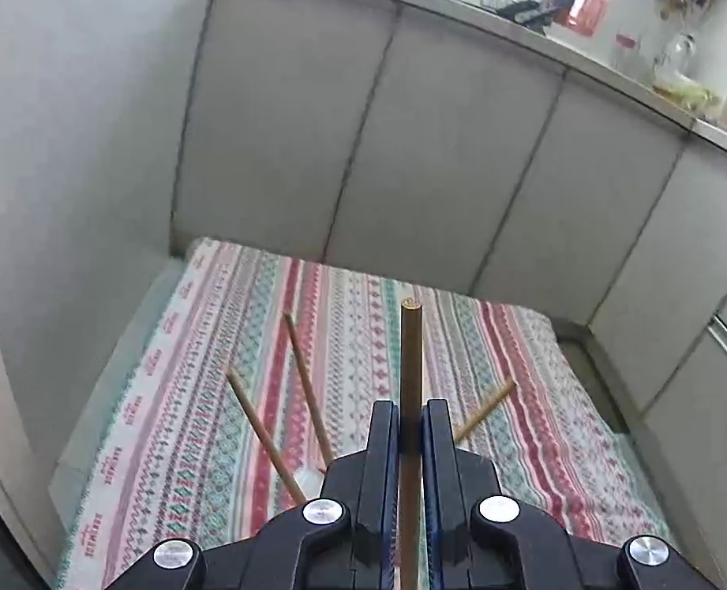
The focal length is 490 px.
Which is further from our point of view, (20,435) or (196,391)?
(196,391)

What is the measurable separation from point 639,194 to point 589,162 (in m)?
0.191

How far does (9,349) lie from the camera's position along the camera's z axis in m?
0.473

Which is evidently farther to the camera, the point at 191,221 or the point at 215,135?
the point at 191,221

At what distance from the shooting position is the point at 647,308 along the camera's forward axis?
3.638 ft

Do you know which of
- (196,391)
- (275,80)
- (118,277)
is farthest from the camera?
(275,80)

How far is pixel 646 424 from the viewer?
1.024 meters

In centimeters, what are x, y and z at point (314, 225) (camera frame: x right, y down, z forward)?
(-12.0, -16.9, 117.3)

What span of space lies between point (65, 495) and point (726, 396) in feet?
4.110

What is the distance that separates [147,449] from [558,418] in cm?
50.7

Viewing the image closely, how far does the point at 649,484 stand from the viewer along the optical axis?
0.963 meters

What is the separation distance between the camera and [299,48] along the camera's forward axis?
939mm

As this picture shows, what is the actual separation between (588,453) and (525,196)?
74.4 centimetres

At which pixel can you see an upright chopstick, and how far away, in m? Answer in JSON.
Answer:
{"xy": [409, 391], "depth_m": 0.119}

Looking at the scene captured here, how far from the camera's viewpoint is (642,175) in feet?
3.596

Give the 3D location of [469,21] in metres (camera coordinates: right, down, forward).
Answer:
(0.212, -0.581, 0.895)

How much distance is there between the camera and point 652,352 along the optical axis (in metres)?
1.062

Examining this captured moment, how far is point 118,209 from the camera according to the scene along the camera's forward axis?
0.774 metres
